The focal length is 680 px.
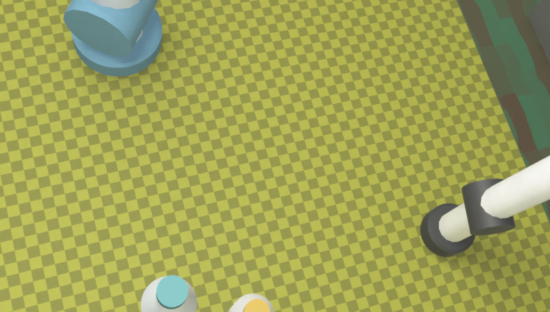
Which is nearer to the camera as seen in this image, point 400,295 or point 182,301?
point 182,301

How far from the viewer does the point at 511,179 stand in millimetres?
767

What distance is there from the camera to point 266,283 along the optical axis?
898 mm

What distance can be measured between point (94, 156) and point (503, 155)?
0.598 meters

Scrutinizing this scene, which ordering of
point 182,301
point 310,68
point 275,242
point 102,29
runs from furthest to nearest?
point 310,68 → point 275,242 → point 102,29 → point 182,301

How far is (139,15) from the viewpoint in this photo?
0.866 meters

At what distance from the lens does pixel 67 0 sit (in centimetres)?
98.3

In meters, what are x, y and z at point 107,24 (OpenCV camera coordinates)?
(-0.206, -0.162, 0.838)

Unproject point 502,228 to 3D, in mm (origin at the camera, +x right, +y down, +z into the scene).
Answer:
(275, 87, 822)

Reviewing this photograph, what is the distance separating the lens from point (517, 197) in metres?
0.755

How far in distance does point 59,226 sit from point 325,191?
35.9 centimetres

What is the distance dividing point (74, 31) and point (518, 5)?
174.7 cm

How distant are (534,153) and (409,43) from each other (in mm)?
1162

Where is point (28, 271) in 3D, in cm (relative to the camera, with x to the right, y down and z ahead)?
(-30.8, 14.4, 85.0)

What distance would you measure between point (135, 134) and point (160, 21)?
0.544 feet

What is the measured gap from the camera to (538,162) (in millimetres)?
725

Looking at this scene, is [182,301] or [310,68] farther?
[310,68]

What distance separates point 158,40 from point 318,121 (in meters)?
0.255

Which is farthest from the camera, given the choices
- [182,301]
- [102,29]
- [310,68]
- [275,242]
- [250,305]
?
[310,68]

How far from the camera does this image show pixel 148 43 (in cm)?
94.4

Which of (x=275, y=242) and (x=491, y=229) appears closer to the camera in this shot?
(x=491, y=229)

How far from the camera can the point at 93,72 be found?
0.953 metres

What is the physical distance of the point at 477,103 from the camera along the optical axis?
41.23 inches
